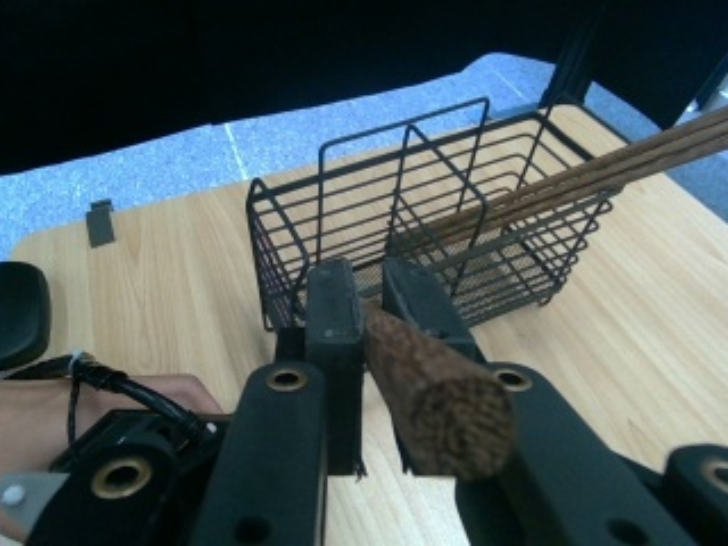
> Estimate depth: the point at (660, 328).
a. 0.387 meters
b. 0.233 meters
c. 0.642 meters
a
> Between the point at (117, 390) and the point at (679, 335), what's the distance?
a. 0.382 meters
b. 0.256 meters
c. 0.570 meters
a
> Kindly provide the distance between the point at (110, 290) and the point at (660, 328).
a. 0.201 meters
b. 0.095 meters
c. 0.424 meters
c
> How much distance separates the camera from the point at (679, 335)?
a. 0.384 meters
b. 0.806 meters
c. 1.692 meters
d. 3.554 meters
a
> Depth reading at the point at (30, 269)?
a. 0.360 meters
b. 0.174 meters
a
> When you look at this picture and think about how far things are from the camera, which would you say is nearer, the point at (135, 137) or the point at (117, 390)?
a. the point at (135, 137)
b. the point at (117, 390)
b
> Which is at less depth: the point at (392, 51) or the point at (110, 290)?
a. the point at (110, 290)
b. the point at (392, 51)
a
